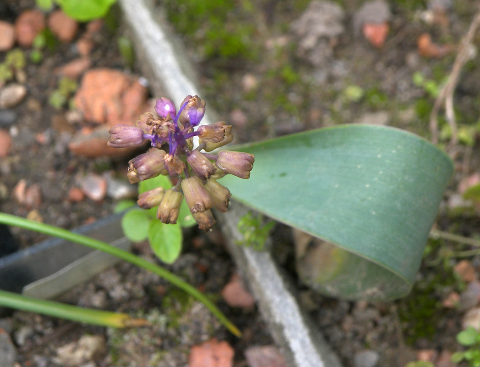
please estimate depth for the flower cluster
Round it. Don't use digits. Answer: twenty-two centimetres
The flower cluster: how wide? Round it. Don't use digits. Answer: four centimetres
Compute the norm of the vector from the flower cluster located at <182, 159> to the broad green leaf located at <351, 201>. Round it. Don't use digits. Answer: six centimetres
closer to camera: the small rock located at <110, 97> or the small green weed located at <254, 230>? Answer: the small green weed
